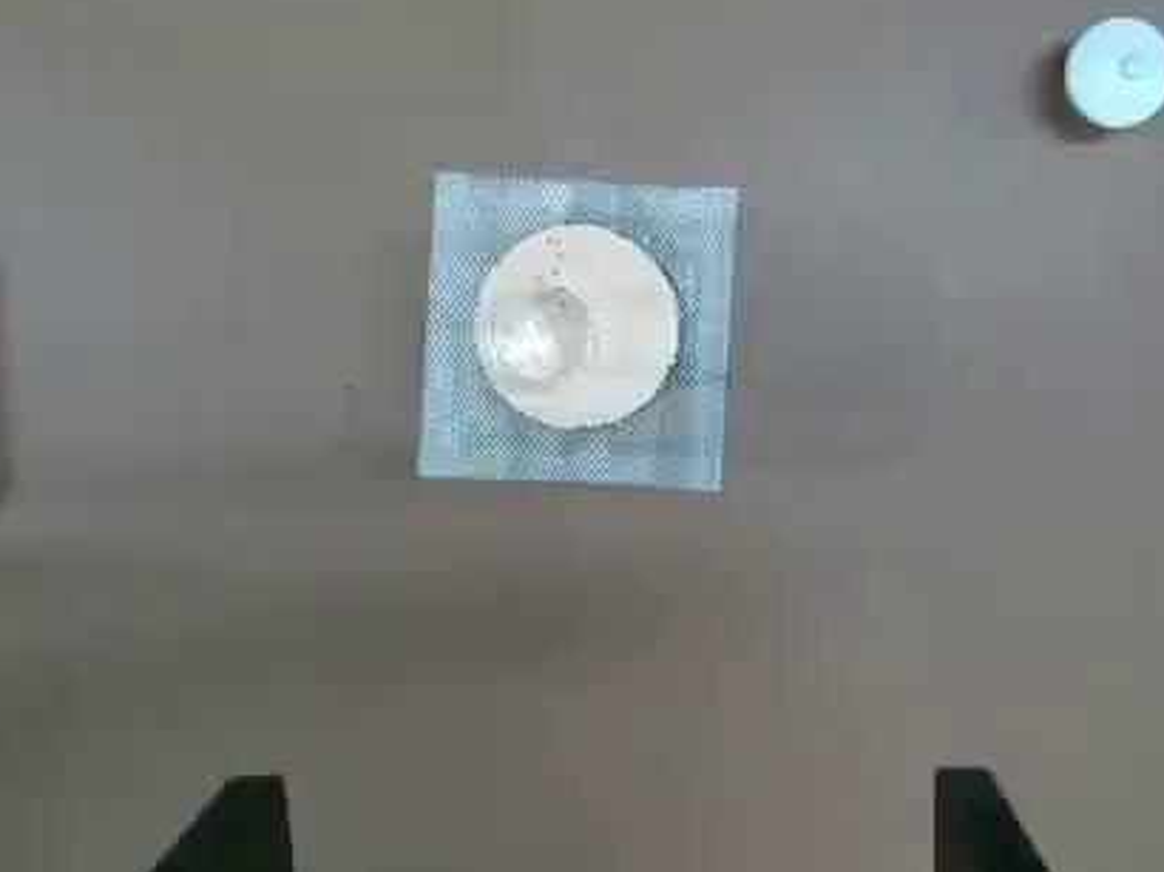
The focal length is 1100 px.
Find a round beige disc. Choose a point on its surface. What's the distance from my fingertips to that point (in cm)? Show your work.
Where the fingertips would meet: at (621, 779), depth: about 15.6 cm
Round beige disc: at (574, 330), depth: about 44.4 cm
Ahead = object depth - fingertip depth = 44.4 - 15.6 = 28.8 cm
Right of the fingertips: about -3.5 cm
Down from the fingertips: about -8.0 cm
Distance = sqrt(ahead^2 + right^2 + down^2) = sqrt(28.8^2 + (-3.5)^2 + (-8.0)^2) = 30.1 cm
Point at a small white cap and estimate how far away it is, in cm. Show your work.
Location: (1122, 63)
Edges: (1119, 18), (1119, 126)
Size in the image = 126 - 18 = 108 px
Physical size: about 5.1 cm
Distance from the camera = focal length * physical size / size in the image = 1100 * 5.1 / 108 = 51.9 cm
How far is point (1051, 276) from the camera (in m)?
0.57
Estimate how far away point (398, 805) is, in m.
0.60
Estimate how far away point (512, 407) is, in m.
0.46
